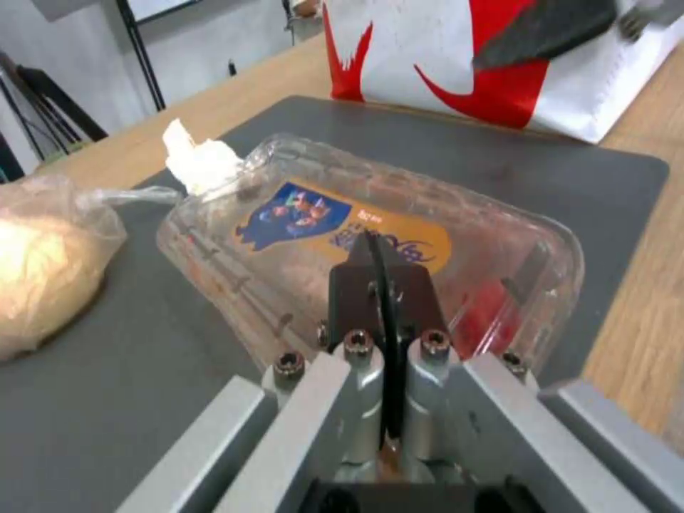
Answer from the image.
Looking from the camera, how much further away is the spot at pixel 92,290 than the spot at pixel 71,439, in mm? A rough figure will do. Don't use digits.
sixty-three millimetres
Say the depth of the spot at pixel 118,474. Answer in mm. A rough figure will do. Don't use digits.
one hundred forty-four millimetres
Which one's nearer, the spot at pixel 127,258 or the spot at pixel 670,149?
the spot at pixel 670,149
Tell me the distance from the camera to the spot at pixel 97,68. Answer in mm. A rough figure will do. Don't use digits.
two thousand four hundred twenty-eight millimetres
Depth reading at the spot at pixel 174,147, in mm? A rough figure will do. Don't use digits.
two hundred eighty-six millimetres
